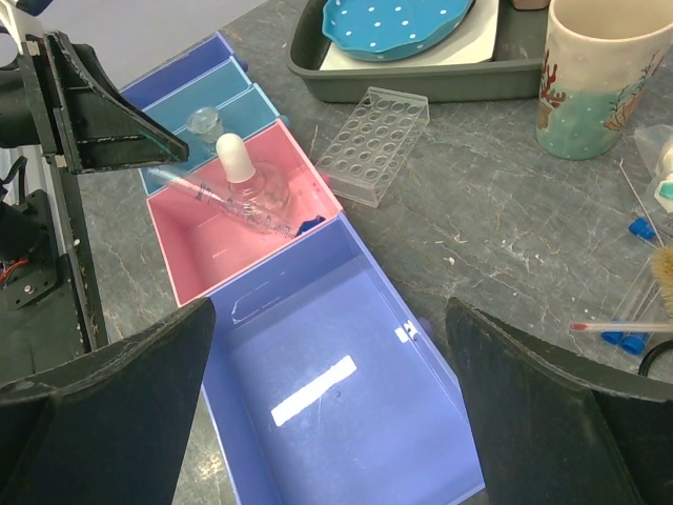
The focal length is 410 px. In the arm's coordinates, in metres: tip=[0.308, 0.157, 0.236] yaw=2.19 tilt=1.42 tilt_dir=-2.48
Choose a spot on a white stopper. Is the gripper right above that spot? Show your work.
White stopper: pixel (229, 146)
Going straight down, the gripper lands at: (396, 417)
Error right in the image ≈ -0.122 m
Error up in the image ≈ 0.222 m
Image right, in the arm's axes = (cos(yaw), sin(yaw)) = (cos(2.19), sin(2.19)) = (-0.580, 0.814)
Image up, in the arm's axes = (-sin(yaw), cos(yaw)) = (-0.814, -0.580)
Move = error right × image right + error up × image up = -0.122 × (-0.580, 0.814) + 0.222 × (-0.814, -0.580) = (-0.110, -0.228) m
Goal = tip + move = (0.308, 0.157) + (-0.110, -0.228) = (0.198, -0.071) m
Distance to move = √((-0.110)² + (-0.228)²) = 0.253 m
Lined up (within 0.02 m)? 0.253 ≥ 0.02, so no
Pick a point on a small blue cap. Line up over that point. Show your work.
Small blue cap: pixel (641, 228)
Going straight down, the gripper lands at: (396, 417)
Error right in the image ≈ 0.222 m
Error up in the image ≈ 0.138 m
Image right, in the arm's axes = (cos(yaw), sin(yaw)) = (cos(2.19), sin(2.19)) = (-0.580, 0.814)
Image up, in the arm's axes = (-sin(yaw), cos(yaw)) = (-0.814, -0.580)
Move = error right × image right + error up × image up = 0.222 × (-0.580, 0.814) + 0.138 × (-0.814, -0.580) = (-0.241, 0.101) m
Goal = tip + move = (0.308, 0.157) + (-0.241, 0.101) = (0.067, 0.258) m
Distance to move = √((-0.241)² + 0.101²) = 0.261 m
Already lined up (within 0.02 m)? 0.261 ≥ 0.02, so no
